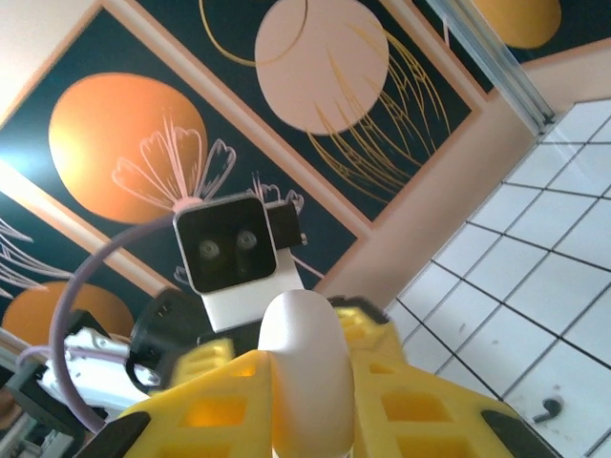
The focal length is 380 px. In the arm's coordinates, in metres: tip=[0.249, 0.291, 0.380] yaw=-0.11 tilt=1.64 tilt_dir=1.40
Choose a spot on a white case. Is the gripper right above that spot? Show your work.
White case: at (305, 367)
Going straight down, the gripper lands at: (313, 372)
Gap right in the picture ≈ 0.004 m
Gap up in the picture ≈ -0.007 m
Picture right, in the arm's axes = (cos(yaw), sin(yaw)) = (cos(-0.11), sin(-0.11)) = (0.994, -0.110)
Picture up, in the arm's axes = (-sin(yaw), cos(yaw)) = (0.110, 0.994)
Move = gap right * picture right + gap up * picture up = 0.004 * (0.994, -0.110) + (-0.007) * (0.110, 0.994) = (0.003, -0.007) m
Goal = tip + move = (0.249, 0.291) + (0.003, -0.007) = (0.252, 0.284) m
Length of the move = sqrt(0.003^2 + (-0.007)^2) = 0.008 m
Lined up (within 0.02 m)? 0.008 < 0.02, so yes
